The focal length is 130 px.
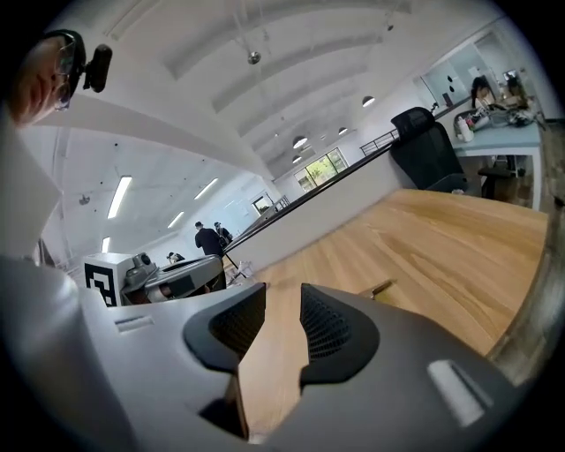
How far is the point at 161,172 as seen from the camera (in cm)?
295.7

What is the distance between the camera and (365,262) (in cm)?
41.9

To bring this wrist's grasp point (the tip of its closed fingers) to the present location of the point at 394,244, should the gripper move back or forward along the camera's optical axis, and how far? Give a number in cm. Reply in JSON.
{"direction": "forward", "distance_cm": 28.2}

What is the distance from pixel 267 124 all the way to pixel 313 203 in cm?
490.8

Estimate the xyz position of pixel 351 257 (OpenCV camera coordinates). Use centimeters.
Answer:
(28.3, 14.0, 49.2)

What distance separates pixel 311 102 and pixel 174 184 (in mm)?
5982

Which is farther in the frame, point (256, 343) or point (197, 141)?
point (197, 141)

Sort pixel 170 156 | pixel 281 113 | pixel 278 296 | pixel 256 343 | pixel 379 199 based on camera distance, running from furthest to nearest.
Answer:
pixel 281 113, pixel 170 156, pixel 379 199, pixel 278 296, pixel 256 343

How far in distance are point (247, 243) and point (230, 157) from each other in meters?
2.06

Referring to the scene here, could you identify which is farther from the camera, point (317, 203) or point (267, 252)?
point (267, 252)

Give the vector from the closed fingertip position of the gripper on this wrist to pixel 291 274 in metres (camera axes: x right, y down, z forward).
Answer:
(0.060, 0.210, 0.537)

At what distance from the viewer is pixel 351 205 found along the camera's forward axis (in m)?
0.77

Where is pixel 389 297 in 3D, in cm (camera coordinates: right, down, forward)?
(27.5, 19.1, 25.7)

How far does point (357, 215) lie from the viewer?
75.7 cm

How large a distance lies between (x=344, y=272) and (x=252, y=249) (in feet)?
2.06

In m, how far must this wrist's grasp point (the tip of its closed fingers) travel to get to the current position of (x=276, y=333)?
0.41

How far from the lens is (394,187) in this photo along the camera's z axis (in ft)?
2.33

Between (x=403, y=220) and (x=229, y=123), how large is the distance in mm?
4421

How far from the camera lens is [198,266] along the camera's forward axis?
0.15 meters

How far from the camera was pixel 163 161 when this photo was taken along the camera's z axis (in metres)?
2.70

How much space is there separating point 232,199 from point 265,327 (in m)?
5.83

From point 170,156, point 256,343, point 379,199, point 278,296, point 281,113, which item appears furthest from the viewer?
point 281,113

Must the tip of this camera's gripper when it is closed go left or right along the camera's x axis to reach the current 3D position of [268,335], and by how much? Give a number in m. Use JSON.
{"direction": "left", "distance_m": 0.035}

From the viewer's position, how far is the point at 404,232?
0.39 m

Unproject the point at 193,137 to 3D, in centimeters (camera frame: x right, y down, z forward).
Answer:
(-96.3, -94.2, 117.1)

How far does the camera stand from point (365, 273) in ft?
1.25

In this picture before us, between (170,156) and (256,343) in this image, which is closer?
(256,343)
